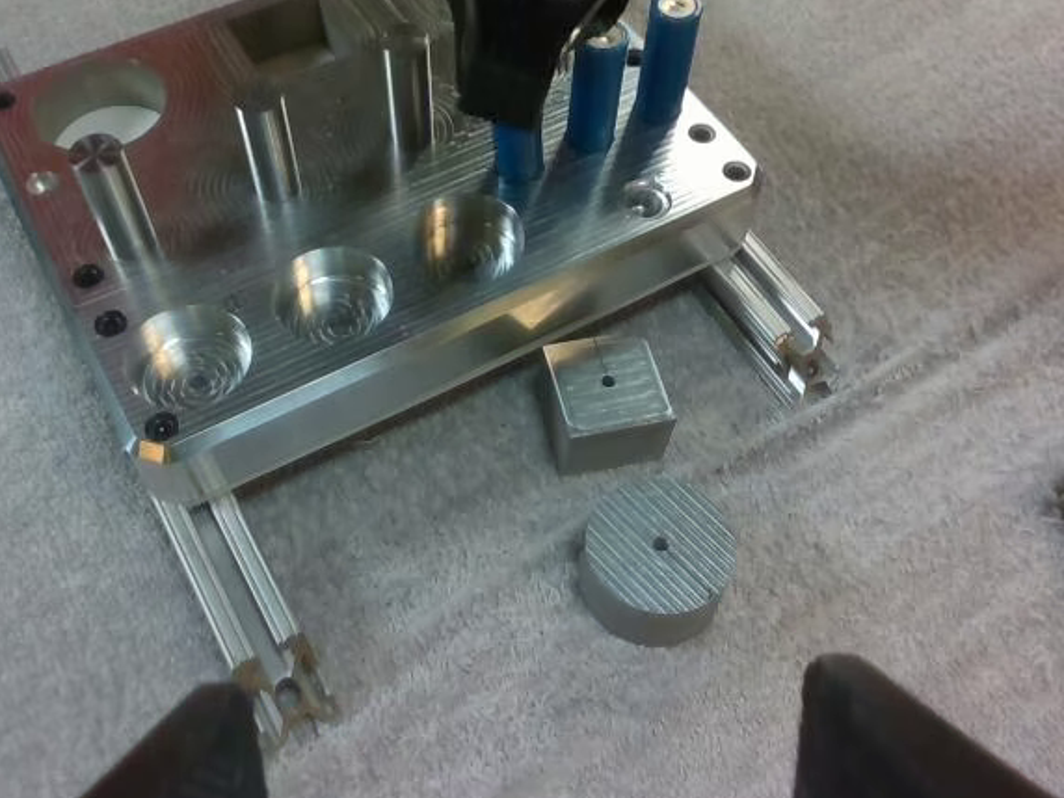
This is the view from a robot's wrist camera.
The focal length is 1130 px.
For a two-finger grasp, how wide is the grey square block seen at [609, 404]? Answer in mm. The width of the grey square block seen at [609, 404] is 42 mm.
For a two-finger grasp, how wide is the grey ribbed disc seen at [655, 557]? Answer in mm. The width of the grey ribbed disc seen at [655, 557] is 47 mm.
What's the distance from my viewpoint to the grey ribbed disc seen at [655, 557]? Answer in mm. The distance between the lens and the grey ribbed disc seen at [655, 557] is 365 mm.
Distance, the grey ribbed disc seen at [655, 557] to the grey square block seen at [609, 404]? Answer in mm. A straight line from the grey ribbed disc seen at [655, 557] to the grey square block seen at [609, 404] would be 58 mm long.
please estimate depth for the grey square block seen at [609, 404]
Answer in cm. The grey square block seen at [609, 404] has a depth from the camera of 39.4 cm.
